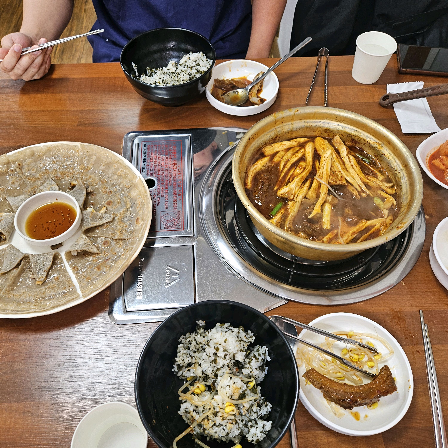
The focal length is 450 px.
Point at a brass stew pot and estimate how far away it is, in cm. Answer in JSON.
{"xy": [348, 135], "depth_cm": 67.3}
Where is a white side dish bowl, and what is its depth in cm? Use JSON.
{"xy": [385, 403], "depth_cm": 52.0}
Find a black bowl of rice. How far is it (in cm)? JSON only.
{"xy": [169, 64], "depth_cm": 79.6}
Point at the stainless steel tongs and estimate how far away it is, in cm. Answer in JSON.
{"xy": [326, 335], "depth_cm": 53.7}
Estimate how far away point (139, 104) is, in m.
0.797
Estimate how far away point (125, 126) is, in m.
0.767
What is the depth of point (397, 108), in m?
0.788
